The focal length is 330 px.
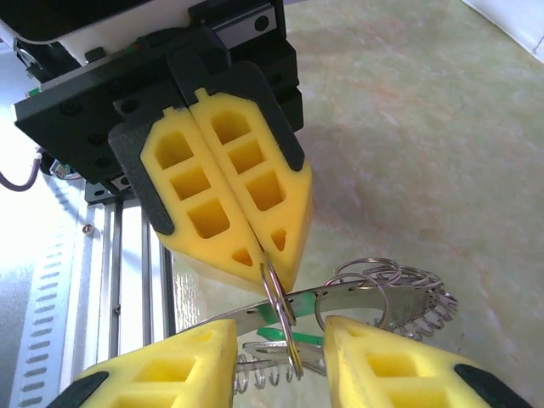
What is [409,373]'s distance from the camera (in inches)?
2.74

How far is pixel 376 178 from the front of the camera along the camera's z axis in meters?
0.35

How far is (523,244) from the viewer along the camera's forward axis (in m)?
0.30

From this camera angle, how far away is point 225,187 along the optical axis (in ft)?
0.33

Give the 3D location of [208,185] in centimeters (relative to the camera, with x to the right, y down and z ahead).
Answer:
(-2.1, -0.6, 10.5)

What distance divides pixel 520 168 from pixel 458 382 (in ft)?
1.20

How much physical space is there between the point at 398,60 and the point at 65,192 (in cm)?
45.1

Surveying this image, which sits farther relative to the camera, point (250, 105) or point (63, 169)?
point (63, 169)

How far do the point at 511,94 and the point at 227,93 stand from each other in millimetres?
427

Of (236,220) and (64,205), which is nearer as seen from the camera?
(236,220)

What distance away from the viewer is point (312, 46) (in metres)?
0.48

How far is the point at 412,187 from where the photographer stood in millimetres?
338

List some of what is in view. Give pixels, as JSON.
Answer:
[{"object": "keyring", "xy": [357, 291]}, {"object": "key", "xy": [291, 349]}]

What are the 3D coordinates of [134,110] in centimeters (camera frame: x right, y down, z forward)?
(-4.7, -3.2, 11.1)

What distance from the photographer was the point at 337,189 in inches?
13.58

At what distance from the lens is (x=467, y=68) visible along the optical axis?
42.5cm

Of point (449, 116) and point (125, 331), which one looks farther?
point (449, 116)
